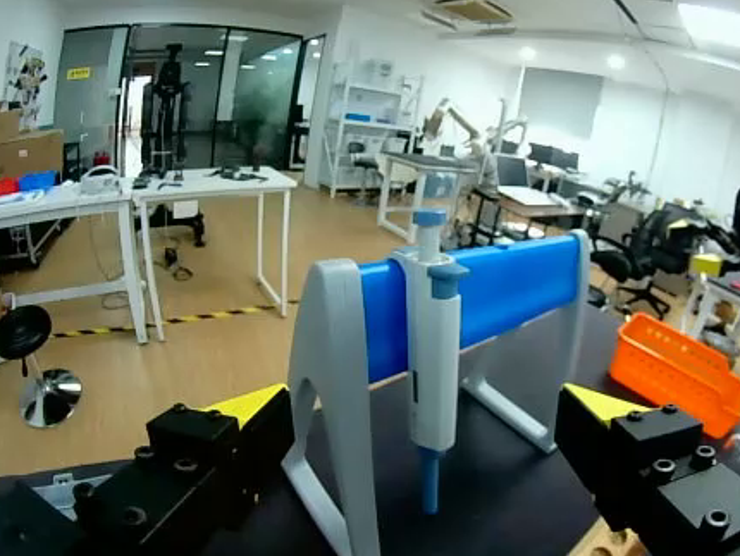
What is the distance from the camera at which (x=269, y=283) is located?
234.6 centimetres

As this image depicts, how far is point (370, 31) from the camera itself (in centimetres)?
407.1

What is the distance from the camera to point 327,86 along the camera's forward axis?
4.277 meters

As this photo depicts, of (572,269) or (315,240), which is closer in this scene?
(572,269)

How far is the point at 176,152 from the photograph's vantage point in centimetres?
258.0

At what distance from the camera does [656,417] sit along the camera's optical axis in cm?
6.0

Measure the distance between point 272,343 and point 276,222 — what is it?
1.877 meters

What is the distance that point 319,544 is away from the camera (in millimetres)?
275

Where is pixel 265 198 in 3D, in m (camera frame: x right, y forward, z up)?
(-1.238, 4.110, 0.905)

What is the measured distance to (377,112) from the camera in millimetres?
4603

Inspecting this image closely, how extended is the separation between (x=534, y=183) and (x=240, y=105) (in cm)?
469.2

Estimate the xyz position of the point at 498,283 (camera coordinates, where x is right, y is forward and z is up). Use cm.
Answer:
(9.4, 25.8, -0.4)

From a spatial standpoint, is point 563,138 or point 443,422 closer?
point 443,422

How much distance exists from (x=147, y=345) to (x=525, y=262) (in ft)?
6.076

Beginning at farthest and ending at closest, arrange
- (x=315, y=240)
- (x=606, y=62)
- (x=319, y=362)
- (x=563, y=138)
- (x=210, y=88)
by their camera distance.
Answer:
(x=563, y=138)
(x=210, y=88)
(x=606, y=62)
(x=315, y=240)
(x=319, y=362)

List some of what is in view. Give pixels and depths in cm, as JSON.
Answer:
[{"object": "pipette", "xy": [434, 360], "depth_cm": 19.5}]

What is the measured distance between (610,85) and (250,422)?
6.115 metres

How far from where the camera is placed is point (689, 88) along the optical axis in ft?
9.399
